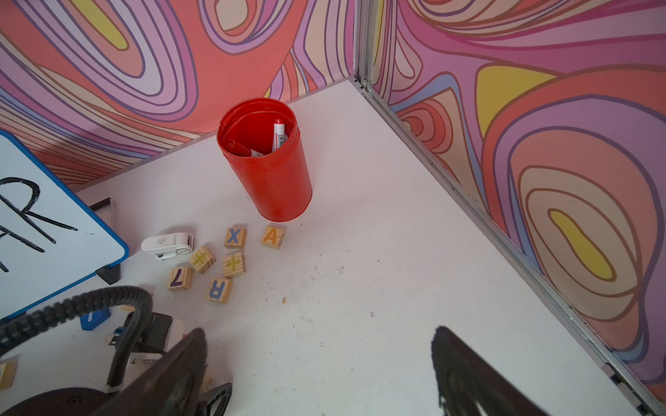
- How far ahead of the fingertips is the red cup, measured along the gripper's pointing direction? I need it in millimeters. Digits only.
= 218
- What is the remaining forward travel for the fingers to reach the block? I need it in millimeters. Digits only.
= 260
- For the fingers to point straight at the red cup, how much horizontal and vertical travel is needed? I need it in millimeters. Digits only. Use signs: + is right and up.
= (-71, 6)
